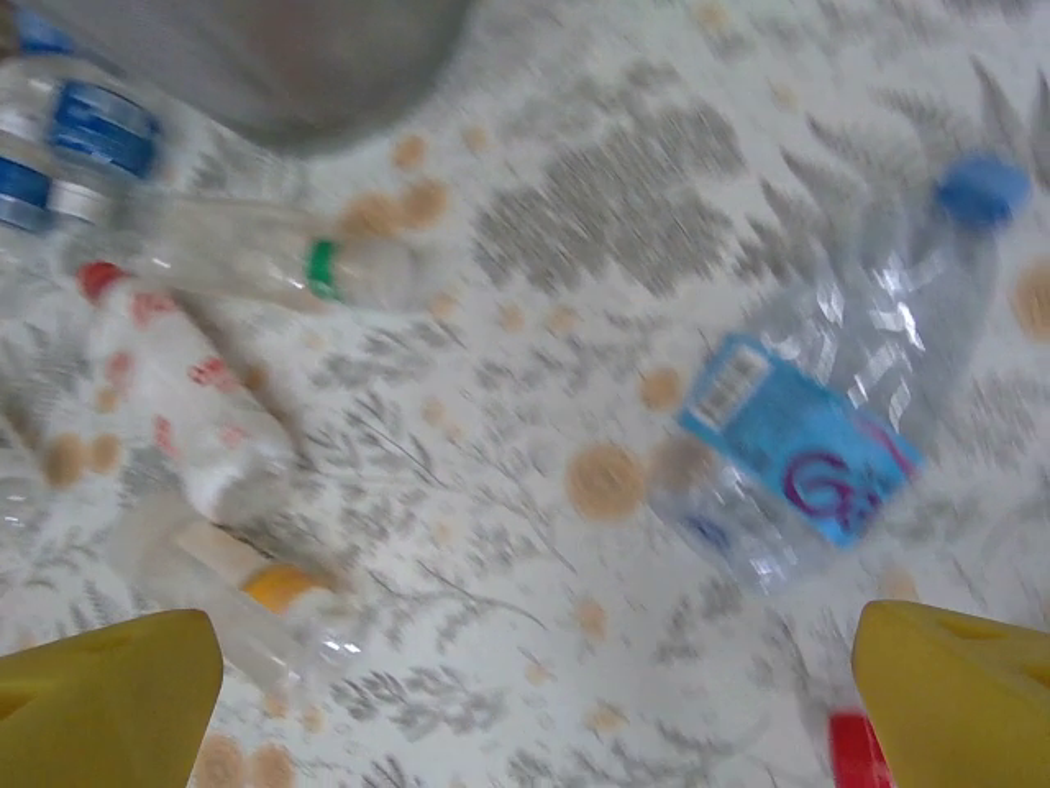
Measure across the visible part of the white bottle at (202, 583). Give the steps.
True size ≈ 16.0 cm
Opposite edges: (107, 541), (358, 651)
Size in the image = √((358 - 107)² + (651 - 541)²) = 274 px
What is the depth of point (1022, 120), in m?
0.28
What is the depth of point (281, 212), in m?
0.42
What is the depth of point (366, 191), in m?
0.41
